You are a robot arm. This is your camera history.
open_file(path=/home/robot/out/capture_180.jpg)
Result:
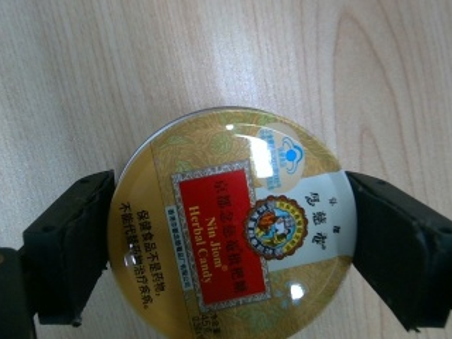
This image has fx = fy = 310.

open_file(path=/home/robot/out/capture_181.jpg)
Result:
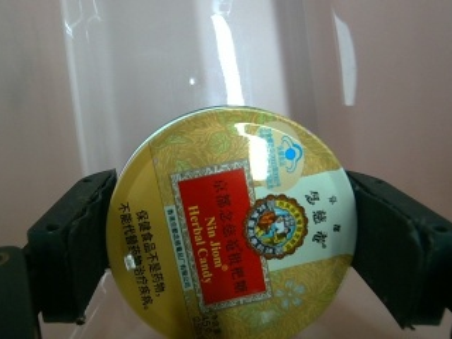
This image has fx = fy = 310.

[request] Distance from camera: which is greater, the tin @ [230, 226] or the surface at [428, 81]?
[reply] surface at [428, 81]
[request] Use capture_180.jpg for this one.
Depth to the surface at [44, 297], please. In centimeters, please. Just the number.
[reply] 6.2
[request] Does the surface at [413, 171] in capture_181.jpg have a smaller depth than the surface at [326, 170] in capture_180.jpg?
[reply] no
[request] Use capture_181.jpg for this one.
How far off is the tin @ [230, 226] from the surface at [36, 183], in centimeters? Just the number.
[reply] 14.5
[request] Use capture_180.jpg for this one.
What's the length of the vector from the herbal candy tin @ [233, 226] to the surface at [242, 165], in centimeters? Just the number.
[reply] 1.7
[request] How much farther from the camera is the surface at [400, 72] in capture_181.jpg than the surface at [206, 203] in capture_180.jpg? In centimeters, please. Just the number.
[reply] 12.6
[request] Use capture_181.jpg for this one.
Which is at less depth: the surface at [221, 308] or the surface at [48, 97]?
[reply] surface at [221, 308]
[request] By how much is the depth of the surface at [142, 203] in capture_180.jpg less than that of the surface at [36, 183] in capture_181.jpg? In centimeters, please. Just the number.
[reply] 9.9
